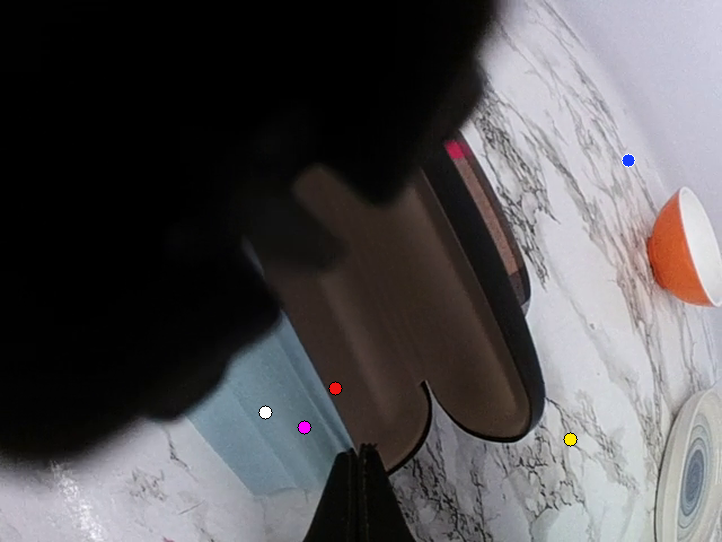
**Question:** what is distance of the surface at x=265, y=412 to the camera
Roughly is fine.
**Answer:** 136 millimetres

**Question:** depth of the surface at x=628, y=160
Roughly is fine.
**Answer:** 343 millimetres

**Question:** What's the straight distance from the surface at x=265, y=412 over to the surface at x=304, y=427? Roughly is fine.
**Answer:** 15 millimetres

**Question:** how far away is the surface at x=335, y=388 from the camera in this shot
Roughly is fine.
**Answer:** 150 millimetres

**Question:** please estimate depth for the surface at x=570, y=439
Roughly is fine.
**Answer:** 201 millimetres

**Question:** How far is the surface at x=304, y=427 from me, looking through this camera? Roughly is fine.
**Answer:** 137 millimetres

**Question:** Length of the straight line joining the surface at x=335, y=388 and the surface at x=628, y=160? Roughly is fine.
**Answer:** 402 millimetres

